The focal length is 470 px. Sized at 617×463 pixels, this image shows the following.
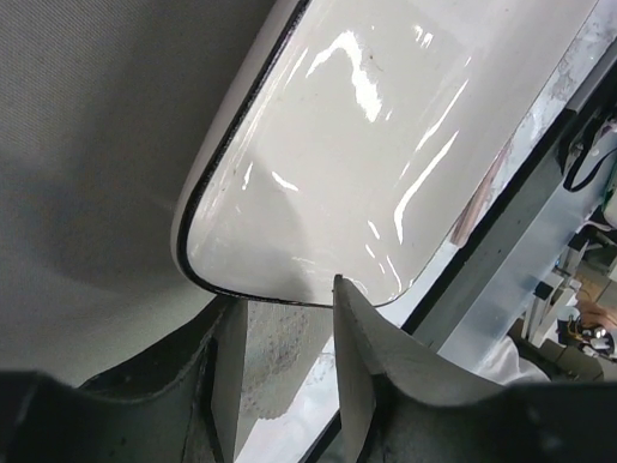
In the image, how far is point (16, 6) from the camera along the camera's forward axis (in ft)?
0.259

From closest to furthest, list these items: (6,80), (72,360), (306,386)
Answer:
(6,80) < (72,360) < (306,386)

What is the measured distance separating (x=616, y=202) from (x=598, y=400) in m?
0.972

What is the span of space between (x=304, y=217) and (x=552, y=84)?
26.6 cm

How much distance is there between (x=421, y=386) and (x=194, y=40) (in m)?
0.090

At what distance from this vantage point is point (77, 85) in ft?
0.308

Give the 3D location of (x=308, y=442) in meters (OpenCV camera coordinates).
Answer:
(0.000, 0.160, 0.358)

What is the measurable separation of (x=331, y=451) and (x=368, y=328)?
13.70 inches

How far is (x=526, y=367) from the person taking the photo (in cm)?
121.9

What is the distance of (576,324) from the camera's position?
42.73 inches

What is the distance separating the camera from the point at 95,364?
0.138 meters

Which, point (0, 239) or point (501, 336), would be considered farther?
point (501, 336)

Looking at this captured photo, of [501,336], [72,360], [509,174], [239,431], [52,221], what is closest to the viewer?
[52,221]

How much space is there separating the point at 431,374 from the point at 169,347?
1.92 inches

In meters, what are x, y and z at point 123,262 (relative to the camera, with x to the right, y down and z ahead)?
(-0.051, 0.008, 0.128)

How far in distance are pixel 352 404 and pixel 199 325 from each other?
36 millimetres

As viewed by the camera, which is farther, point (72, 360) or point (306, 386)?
point (306, 386)

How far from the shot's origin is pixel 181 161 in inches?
4.94

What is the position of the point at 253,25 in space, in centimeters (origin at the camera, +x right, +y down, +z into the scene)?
(-1.4, -5.3, 12.1)

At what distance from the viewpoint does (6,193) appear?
0.310ft

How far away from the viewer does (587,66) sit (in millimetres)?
391

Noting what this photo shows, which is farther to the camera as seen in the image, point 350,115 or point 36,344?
point 350,115

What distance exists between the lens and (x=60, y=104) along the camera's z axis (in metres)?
0.093
